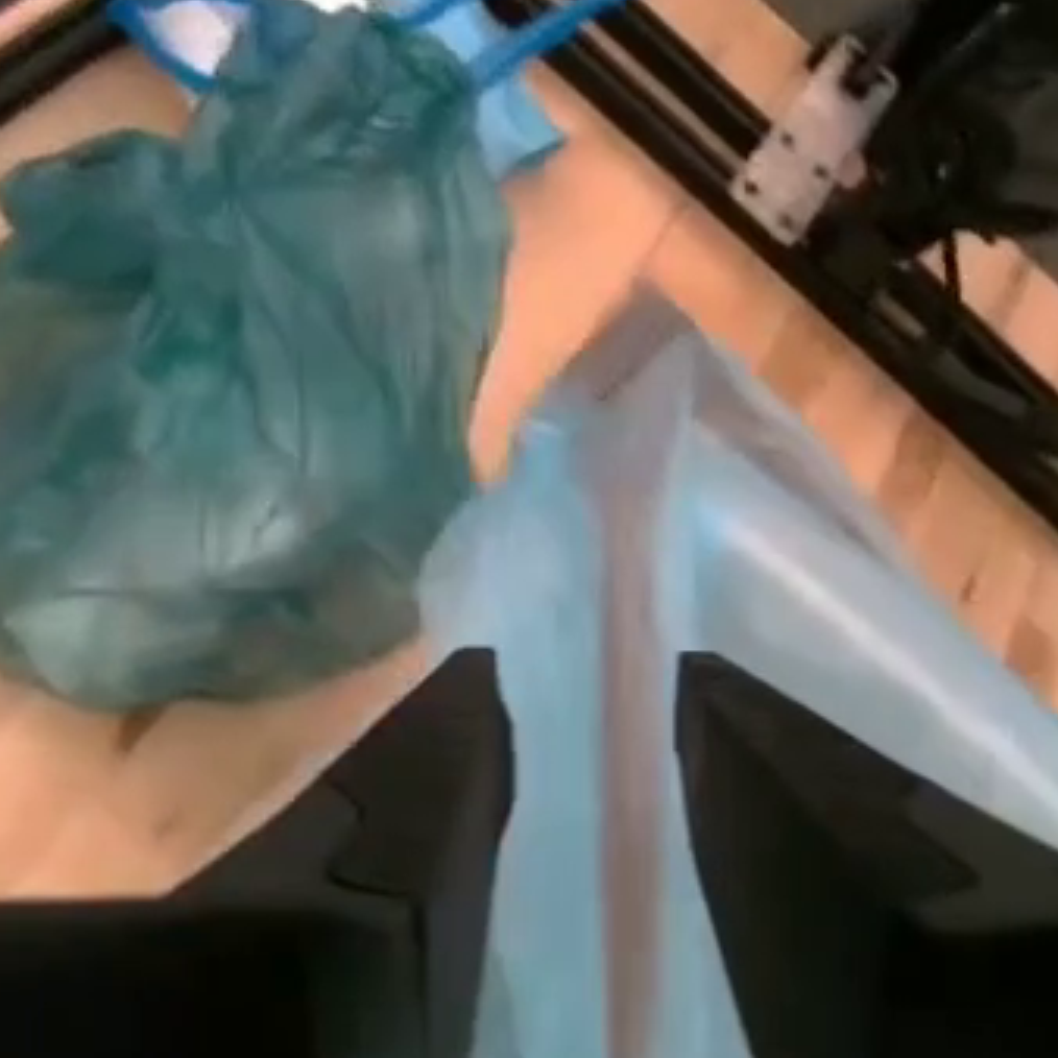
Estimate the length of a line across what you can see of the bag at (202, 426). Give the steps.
Physical size ≈ 22.2 cm
Edge pixels: (103, 704), (353, 9)
Size in the image = √((353 - 103)² + (704 - 9)²) = 739 px
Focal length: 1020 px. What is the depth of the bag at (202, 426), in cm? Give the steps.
Depth = focal length × physical size / size in the image = 1020 × 22.2 / 739 = 30.6 cm
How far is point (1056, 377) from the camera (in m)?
0.693
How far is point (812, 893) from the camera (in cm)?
7.1
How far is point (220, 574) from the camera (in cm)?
28.5
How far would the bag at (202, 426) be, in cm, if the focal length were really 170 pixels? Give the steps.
Depth = focal length × physical size / size in the image = 170 × 22.2 / 739 = 5.1 cm
